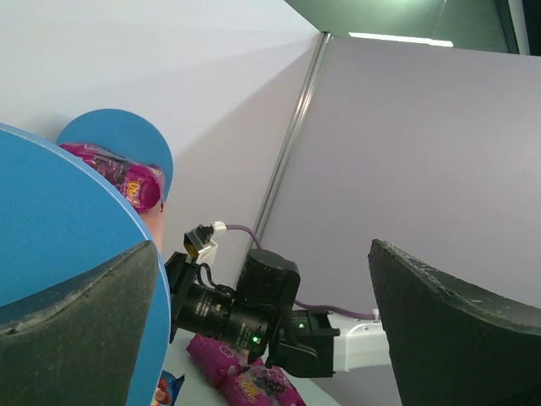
### How far left or right should I steer the arm to line up with the purple bag located at x=136, y=178? Give it in inches. Roughly is fine. Format: JSON Use signs: + is right.
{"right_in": -7}

### What is the depth gap between the gripper fingertips and the purple bag located at x=136, y=178, along the approach direction only? Give it in inches. Roughly is fine. Format: JSON
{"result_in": 11}

